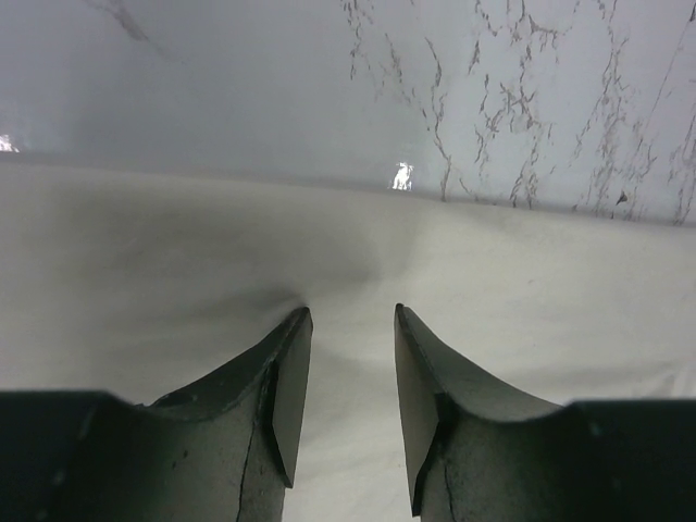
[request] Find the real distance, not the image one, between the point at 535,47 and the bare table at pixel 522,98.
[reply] 1.7 cm
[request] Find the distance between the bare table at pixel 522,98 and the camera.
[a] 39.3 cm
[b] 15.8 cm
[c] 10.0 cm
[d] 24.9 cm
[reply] [b] 15.8 cm
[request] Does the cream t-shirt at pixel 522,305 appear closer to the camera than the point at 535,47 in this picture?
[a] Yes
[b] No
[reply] [b] No
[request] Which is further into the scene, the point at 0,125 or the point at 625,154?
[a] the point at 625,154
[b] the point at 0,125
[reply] [a] the point at 625,154
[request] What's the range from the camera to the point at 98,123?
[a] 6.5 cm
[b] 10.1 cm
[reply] [b] 10.1 cm
